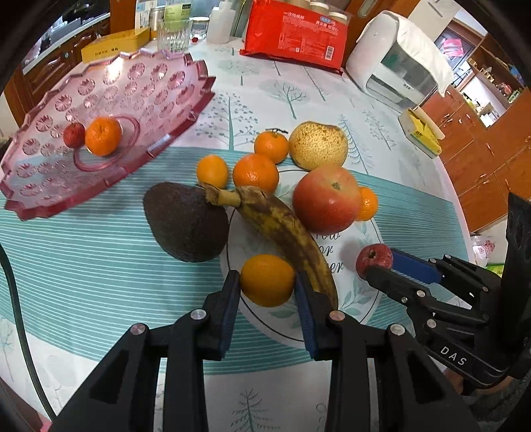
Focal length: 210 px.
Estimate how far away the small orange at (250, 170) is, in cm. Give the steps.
Physical size ≈ 4.3 cm
Edges: (233, 167), (278, 176)
Size in the image = √((278 - 233)² + (176 - 167)²) = 46 px
Distance from the camera = focal length × physical size / size in the image = 210 × 4.3 / 46 = 19.6 cm
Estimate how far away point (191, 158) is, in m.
0.207
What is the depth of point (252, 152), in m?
0.233
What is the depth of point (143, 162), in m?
0.115
